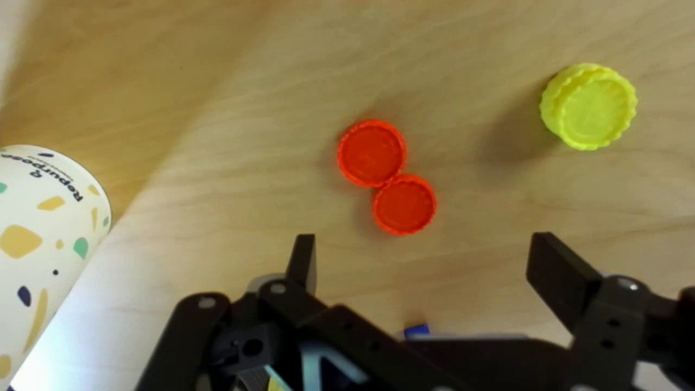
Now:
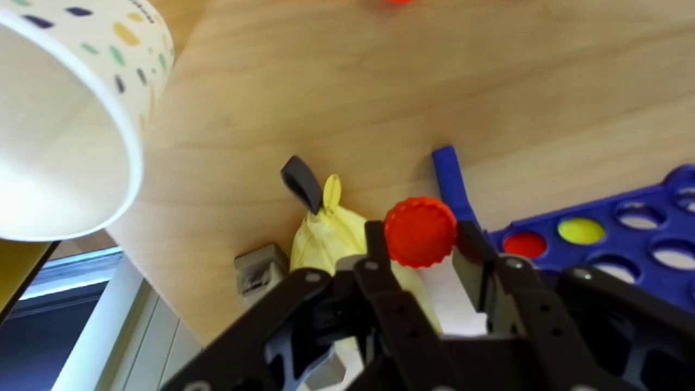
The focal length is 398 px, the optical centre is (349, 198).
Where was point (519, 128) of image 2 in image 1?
[505, 309]
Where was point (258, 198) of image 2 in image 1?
hidden
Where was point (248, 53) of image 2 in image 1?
[197, 222]
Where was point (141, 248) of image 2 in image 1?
out of view
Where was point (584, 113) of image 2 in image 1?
hidden
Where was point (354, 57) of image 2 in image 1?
[318, 232]
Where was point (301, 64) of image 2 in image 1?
[256, 236]
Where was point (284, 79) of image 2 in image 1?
[237, 249]
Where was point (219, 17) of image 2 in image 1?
[165, 187]
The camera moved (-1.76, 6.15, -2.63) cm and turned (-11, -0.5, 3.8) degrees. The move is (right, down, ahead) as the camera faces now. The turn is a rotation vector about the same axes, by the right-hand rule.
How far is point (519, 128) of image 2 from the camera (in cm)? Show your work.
In image 1: (505, 309)
Lens distortion: small
With the camera's turn undone = (505, 309) rotated by (11, 0.5, -3.8) degrees = (508, 220)
Disparity in y = 220 - 128 = 92 px
Pixels from centre = 220 - 198 = 22 px
Depth = (focal length * move down - pixels from centre * move ahead) / disparity = (398 * 6.15 - 22 * (-2.63)) / 92 = (2447.7 - (-57.86)) / 92 = 2505.56 / 92 = 27.2 cm
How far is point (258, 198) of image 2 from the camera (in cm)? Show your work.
In image 1: hidden, so can't triangulate
Estimated depth ≈ 29.3 cm
